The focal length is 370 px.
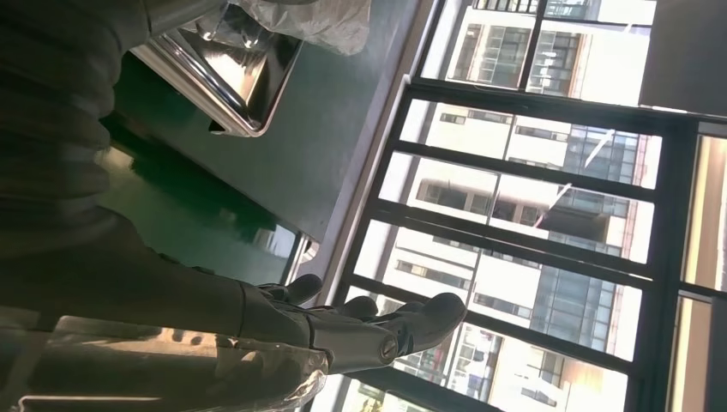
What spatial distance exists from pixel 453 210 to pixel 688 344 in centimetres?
154.9

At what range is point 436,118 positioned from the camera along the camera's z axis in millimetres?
2926

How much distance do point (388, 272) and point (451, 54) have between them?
183.0cm

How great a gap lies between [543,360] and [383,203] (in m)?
1.522

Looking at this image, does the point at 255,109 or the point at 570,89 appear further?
the point at 570,89

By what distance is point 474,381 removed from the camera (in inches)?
96.26

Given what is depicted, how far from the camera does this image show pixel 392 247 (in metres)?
2.812

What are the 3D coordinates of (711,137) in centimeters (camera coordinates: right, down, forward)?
(217.7, -45.5, 227.7)

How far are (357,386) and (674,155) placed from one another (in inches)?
102.29

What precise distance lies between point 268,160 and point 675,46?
2919 mm

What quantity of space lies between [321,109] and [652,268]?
2.541 metres

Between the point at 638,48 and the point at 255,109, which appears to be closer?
the point at 255,109

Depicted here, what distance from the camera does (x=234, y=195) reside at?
0.474m

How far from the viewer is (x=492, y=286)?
254.2 centimetres

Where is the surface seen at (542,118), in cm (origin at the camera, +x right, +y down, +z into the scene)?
(131.8, -68.0, 268.9)

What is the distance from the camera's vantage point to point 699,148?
2282 millimetres

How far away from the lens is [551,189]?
2564 mm

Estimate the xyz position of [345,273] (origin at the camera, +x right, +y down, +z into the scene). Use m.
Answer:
(-0.126, 0.482, 2.852)

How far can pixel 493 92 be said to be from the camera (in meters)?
2.744

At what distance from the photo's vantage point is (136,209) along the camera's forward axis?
352 mm

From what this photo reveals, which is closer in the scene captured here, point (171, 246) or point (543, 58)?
point (171, 246)
